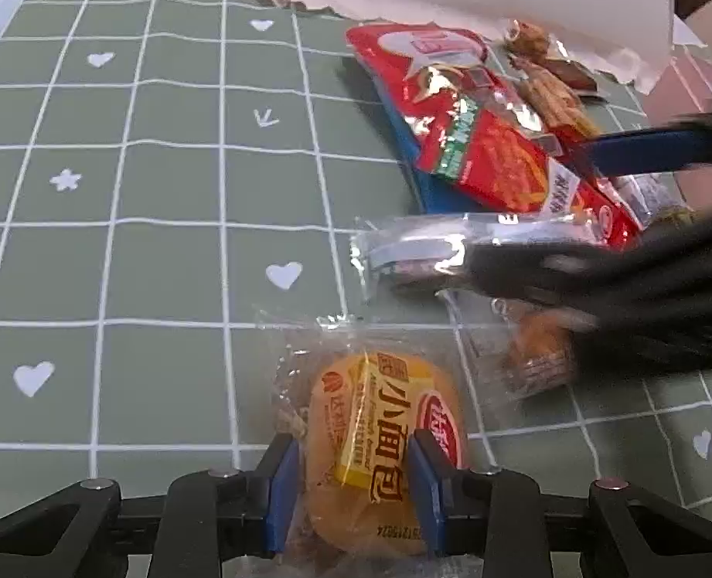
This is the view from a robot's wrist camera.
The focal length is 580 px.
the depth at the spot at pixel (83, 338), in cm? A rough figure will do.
20 centimeters
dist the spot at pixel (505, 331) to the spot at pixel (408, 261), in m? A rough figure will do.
0.05 meters
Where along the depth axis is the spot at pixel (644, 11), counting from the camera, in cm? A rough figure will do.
44 centimeters
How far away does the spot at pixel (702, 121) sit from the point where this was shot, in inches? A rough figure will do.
7 inches
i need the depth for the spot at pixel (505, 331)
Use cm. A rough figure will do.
25 centimeters
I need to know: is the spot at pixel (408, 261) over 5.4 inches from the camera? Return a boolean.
True
